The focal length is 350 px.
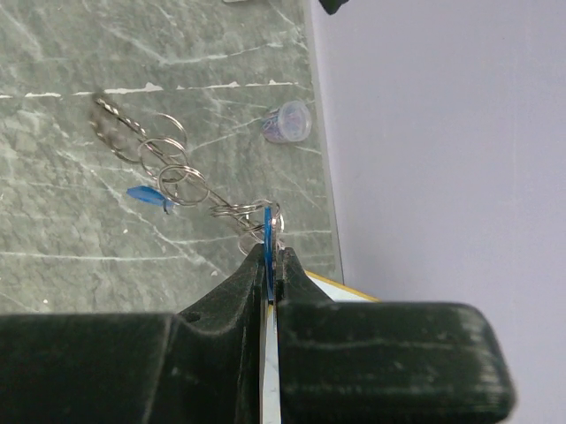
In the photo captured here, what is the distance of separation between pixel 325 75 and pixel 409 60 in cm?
16.1

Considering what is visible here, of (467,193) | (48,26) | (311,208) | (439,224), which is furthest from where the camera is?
(311,208)

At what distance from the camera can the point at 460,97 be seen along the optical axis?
467 millimetres

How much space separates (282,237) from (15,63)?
1.333 feet

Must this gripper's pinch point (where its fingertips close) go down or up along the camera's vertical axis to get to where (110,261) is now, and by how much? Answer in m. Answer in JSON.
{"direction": "down", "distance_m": 0.045}

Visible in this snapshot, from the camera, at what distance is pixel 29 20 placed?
0.34 meters

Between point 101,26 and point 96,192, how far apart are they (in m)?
0.18

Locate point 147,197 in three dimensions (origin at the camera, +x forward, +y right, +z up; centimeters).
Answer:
(42.9, -17.6, 1.5)

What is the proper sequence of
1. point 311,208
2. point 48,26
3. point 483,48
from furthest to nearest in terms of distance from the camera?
point 311,208 > point 483,48 > point 48,26

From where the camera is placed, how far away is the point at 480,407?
0.093 feet

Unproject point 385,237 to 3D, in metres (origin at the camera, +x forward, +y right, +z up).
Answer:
(0.622, 0.171, -0.050)

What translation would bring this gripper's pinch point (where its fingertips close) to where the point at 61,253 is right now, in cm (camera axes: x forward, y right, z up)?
(22.7, -24.6, -3.2)

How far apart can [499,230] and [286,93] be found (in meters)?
0.38

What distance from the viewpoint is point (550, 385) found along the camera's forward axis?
1.538 feet

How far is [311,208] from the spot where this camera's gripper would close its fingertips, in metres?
0.48

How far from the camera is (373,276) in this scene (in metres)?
0.67

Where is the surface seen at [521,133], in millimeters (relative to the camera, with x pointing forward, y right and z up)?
(425, 286, 94)

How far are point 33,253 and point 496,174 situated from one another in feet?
1.84

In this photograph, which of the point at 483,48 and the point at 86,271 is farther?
the point at 483,48

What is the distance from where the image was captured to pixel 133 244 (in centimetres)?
42.7

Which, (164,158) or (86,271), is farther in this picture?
(164,158)

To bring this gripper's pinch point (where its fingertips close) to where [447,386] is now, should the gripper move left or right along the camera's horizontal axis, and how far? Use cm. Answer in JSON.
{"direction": "right", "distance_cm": 1.7}

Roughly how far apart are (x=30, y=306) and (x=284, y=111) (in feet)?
1.28

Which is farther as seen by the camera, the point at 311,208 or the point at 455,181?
the point at 311,208

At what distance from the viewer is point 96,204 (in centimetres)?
39.6

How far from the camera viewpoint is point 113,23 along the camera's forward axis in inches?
15.45

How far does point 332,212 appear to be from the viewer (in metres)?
0.67
